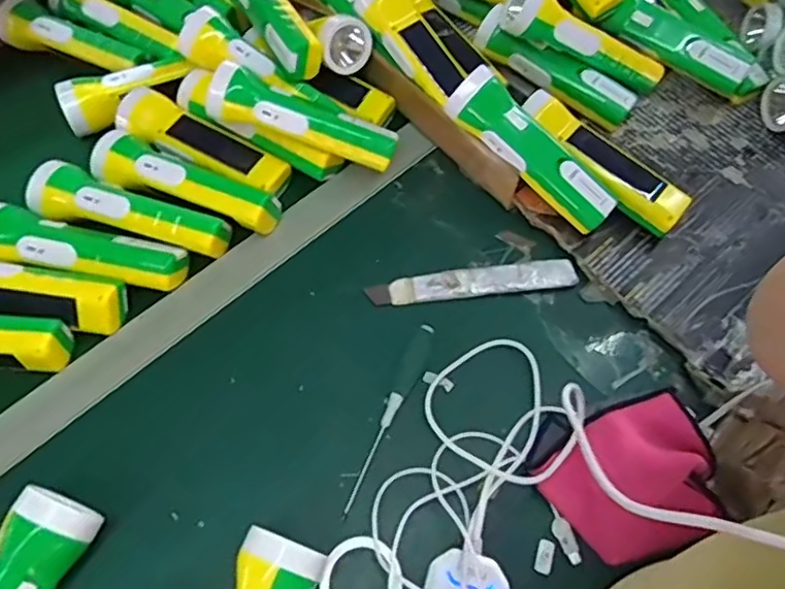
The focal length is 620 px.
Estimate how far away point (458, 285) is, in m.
0.53
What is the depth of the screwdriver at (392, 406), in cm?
46.7
